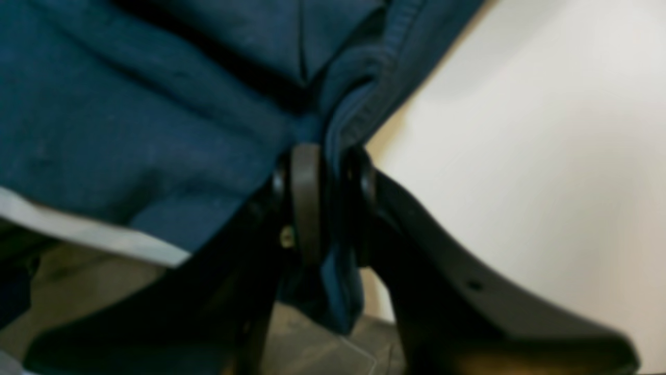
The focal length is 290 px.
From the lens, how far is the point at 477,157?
125 millimetres

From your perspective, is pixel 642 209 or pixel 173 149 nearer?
pixel 173 149

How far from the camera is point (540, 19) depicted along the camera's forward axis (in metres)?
0.12

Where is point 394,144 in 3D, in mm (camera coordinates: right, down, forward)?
(25, -18, 120)

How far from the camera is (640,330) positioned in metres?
0.16

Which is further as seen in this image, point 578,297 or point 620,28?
point 578,297

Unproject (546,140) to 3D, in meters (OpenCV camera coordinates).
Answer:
(0.095, -0.021, 0.127)

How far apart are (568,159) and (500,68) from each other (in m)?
0.05

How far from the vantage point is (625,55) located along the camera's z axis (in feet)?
0.40

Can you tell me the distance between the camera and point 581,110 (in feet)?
0.41

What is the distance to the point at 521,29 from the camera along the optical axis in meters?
0.12

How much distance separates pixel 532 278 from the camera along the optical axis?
0.14 metres

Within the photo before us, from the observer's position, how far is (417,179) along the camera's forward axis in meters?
0.12

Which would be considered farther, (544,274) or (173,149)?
(544,274)

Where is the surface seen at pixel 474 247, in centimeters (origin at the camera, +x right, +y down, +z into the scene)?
(6.6, 2.8, 13.4)

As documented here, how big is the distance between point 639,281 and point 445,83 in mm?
154

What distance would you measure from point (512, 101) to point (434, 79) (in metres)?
0.04

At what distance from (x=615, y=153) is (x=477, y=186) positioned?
69mm

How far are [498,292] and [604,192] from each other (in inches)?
5.15

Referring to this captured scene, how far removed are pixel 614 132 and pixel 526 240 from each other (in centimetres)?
6.3

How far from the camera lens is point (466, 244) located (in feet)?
0.44
